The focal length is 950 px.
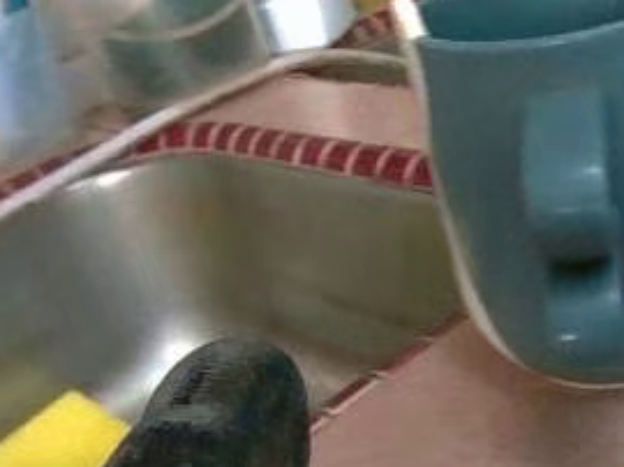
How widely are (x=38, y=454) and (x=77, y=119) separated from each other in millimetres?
200

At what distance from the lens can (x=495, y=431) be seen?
23.0 centimetres

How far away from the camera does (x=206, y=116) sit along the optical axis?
570 millimetres

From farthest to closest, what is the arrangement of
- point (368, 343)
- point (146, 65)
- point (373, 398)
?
point (146, 65) > point (368, 343) > point (373, 398)

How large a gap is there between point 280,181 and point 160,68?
115 mm

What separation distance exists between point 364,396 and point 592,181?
114mm

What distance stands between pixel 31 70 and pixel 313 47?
180 millimetres

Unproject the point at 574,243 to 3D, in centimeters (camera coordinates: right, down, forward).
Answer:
(5.0, 0.2, 17.3)

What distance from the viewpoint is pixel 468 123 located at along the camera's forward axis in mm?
206

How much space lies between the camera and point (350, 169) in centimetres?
45.1

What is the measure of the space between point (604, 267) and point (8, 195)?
432mm

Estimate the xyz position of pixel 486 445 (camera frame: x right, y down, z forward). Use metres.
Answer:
(0.044, 0.053, 0.227)

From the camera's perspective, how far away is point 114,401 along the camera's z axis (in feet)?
1.87

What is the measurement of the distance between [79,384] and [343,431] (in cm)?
35.1

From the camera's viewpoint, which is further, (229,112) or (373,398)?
(229,112)

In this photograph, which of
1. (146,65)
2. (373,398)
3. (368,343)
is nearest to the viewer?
(373,398)

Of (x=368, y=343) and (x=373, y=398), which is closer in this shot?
(x=373, y=398)

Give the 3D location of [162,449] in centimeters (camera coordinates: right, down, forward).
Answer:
(-1.2, 1.8, 7.6)

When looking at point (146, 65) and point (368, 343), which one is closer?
point (368, 343)

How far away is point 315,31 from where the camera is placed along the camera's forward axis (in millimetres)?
636

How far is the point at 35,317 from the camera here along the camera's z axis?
54.7 cm

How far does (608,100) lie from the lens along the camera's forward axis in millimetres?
187

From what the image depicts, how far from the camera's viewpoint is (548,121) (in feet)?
0.61
